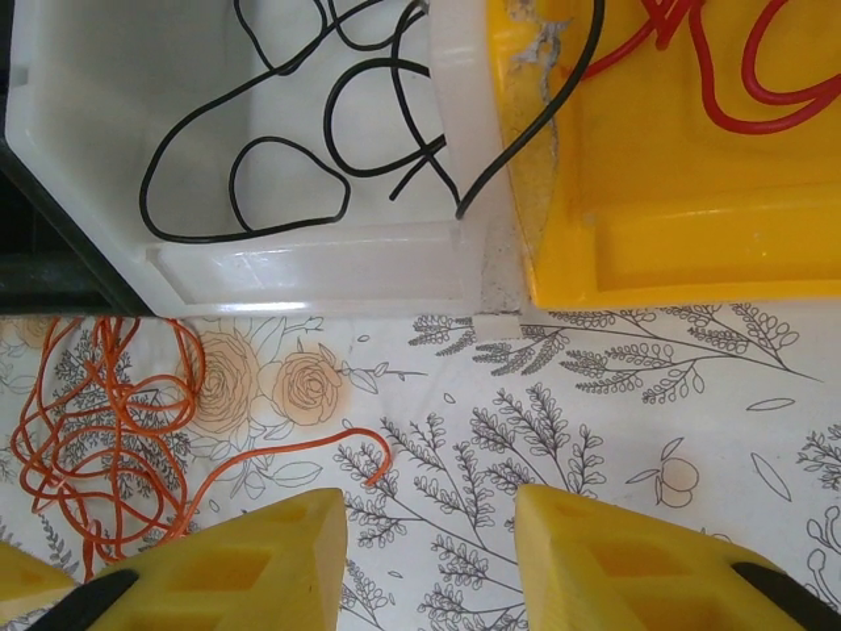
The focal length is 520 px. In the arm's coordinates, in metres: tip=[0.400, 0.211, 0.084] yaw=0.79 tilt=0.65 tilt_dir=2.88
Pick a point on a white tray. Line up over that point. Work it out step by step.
White tray: at (107, 79)
Spot straight below the gripper: (506, 456)
Offset right in the image ≈ -0.094 m
Offset up in the image ≈ 0.107 m
Image right, in the arm's axes = (cos(yaw), sin(yaw)) = (cos(0.79), sin(0.79)) = (0.704, 0.710)
Image up, in the arm's axes = (-sin(yaw), cos(yaw)) = (-0.710, 0.704)
Move = offset right × image right + offset up × image up = -0.094 × (0.704, 0.710) + 0.107 × (-0.710, 0.704) = (-0.142, 0.009) m
New position = tip + move = (0.400, 0.211) + (-0.142, 0.009) = (0.258, 0.220) m
Length of the move = √((-0.142)² + 0.009²) = 0.142 m
Already lined up (within 0.02 m)? 0.142 ≥ 0.02, so no
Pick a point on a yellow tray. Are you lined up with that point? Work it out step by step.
Yellow tray: at (683, 224)
Spot straight below the gripper: (506, 456)
Offset right in the image ≈ 0.048 m
Offset up in the image ≈ 0.054 m
Image right, in the arm's axes = (cos(yaw), sin(yaw)) = (cos(0.79), sin(0.79)) = (0.704, 0.710)
Image up, in the arm's axes = (-sin(yaw), cos(yaw)) = (-0.710, 0.704)
Move = offset right × image right + offset up × image up = 0.048 × (0.704, 0.710) + 0.054 × (-0.710, 0.704) = (-0.005, 0.072) m
New position = tip + move = (0.400, 0.211) + (-0.005, 0.072) = (0.395, 0.283) m
Length of the move = √((-0.005)² + 0.072²) = 0.072 m
Lined up (within 0.02 m)? 0.072 ≥ 0.02, so no
